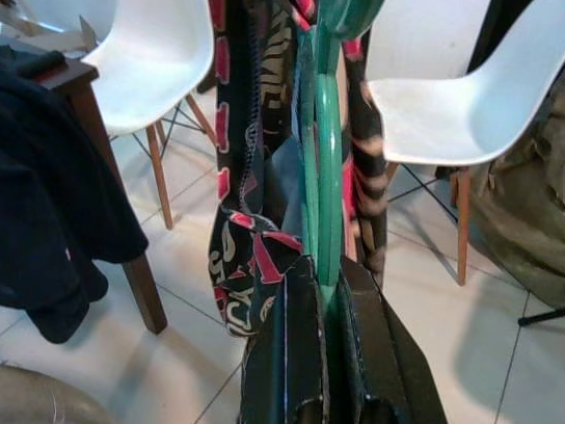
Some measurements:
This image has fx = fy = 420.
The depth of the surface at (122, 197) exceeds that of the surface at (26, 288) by 21 centimetres.
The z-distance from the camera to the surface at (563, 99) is 95 centimetres.
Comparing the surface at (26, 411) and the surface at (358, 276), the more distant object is the surface at (26, 411).
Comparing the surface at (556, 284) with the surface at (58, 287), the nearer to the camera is the surface at (58, 287).
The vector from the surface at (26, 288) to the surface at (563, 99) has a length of 111 centimetres.
